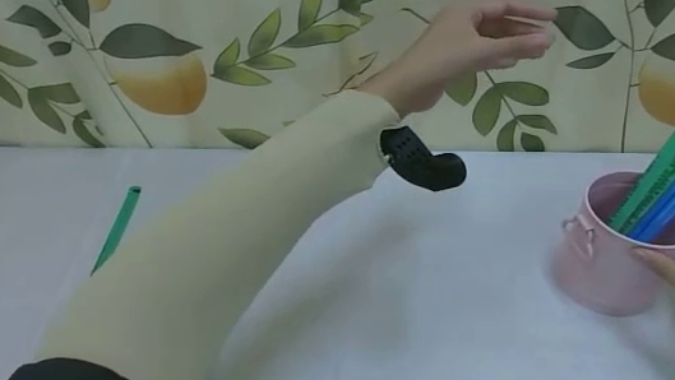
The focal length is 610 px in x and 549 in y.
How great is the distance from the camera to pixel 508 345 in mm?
532

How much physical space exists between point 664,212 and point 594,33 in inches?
7.99

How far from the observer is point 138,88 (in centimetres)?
65.3

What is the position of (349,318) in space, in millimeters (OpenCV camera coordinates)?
(10, 124, 542)

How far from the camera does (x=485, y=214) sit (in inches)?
25.57

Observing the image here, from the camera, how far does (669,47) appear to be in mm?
605

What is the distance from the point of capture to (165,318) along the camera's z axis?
32.1 cm

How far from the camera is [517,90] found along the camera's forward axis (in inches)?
25.54

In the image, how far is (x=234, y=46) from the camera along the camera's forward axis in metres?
0.61

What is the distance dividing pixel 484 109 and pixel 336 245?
0.23 meters

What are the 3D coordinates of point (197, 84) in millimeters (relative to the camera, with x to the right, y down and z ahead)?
(-151, -126, 645)

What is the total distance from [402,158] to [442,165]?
28 millimetres

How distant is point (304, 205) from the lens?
0.35m

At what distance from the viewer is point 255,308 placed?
546 mm

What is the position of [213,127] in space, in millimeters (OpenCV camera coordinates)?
(-142, -80, 698)
